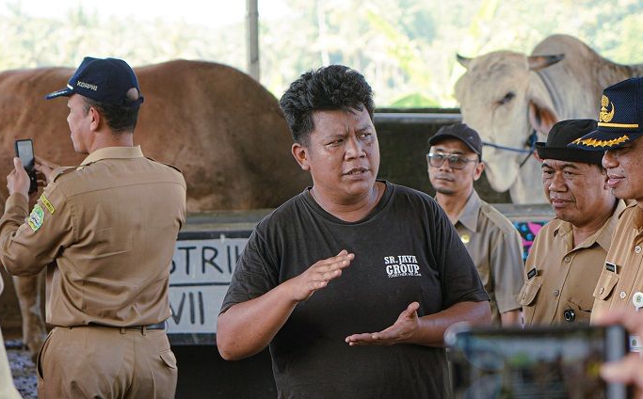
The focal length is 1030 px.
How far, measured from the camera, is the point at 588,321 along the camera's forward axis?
342cm

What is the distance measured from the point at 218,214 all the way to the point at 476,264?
269 centimetres

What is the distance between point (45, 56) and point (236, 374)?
32788 mm

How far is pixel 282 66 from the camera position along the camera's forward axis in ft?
126

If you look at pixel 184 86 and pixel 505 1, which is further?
pixel 505 1

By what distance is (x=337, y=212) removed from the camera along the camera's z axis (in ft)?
9.58

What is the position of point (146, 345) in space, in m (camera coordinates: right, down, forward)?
(-0.65, 0.54, 3.83)

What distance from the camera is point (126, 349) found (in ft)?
12.4

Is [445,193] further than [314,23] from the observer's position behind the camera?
No

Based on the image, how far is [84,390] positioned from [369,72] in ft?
106

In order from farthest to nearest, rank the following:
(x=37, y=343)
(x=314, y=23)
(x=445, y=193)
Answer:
(x=314, y=23) > (x=37, y=343) > (x=445, y=193)

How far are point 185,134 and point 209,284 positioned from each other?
7.52 feet

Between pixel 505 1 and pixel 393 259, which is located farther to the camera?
pixel 505 1

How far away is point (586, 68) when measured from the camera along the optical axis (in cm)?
802

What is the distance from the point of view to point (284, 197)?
25.3 ft

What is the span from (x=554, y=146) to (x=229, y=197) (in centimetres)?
424

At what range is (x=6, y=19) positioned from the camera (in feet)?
119

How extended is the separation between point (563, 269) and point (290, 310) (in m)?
1.42

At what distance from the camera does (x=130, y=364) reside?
3.77 metres

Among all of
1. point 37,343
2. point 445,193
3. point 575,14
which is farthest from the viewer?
point 575,14

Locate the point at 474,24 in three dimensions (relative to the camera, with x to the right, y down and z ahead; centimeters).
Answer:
(263, -299, 1756)

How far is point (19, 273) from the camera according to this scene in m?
3.78

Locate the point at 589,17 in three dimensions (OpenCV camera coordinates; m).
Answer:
(8.90, -6.05, 33.87)
